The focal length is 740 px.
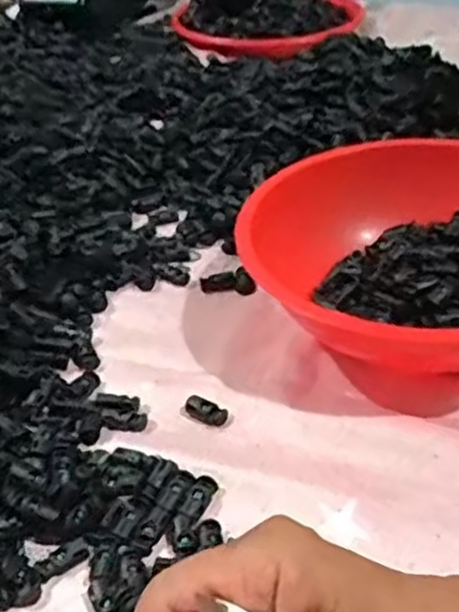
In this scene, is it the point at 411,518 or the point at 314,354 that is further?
the point at 314,354

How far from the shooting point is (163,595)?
242 mm

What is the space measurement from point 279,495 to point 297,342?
0.128 meters

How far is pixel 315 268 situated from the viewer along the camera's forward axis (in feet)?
1.788

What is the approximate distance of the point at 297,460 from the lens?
16.74 inches

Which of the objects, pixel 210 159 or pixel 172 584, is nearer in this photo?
pixel 172 584

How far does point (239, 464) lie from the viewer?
42.6cm

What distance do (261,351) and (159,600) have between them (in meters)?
0.278

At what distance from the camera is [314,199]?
56.0 cm

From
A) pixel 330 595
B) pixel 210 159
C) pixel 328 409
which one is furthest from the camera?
pixel 210 159

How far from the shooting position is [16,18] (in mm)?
1045

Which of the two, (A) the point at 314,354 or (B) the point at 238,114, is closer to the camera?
(A) the point at 314,354

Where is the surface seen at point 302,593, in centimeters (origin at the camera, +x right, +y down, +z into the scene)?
(2.4, 9.6, 23.8)

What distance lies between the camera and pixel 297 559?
0.795 ft

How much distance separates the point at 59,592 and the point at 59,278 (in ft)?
0.826

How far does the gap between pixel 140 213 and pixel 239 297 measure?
0.501 ft

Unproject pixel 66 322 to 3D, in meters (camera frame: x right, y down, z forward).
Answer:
(-0.114, 0.013, 0.544)

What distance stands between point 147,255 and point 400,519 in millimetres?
317

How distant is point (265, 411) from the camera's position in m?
0.457

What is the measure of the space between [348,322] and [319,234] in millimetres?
156

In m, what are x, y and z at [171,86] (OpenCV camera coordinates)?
(-0.060, -0.235, 0.858)

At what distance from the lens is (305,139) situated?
64.7 cm

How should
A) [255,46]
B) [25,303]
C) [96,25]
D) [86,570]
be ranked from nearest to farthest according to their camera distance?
1. [86,570]
2. [25,303]
3. [255,46]
4. [96,25]
